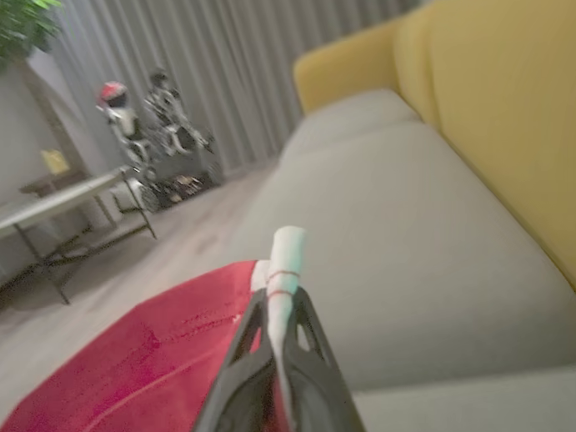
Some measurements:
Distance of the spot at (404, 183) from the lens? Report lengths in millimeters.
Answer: Close to 821 mm.
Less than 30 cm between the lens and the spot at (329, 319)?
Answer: no
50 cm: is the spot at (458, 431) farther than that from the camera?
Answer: no
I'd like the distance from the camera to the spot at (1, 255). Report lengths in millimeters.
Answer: Close to 2290 mm.
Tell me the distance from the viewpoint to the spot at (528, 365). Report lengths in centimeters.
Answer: The camera is 43 cm from the spot at (528, 365).
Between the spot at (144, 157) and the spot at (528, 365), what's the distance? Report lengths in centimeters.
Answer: Around 352 cm.
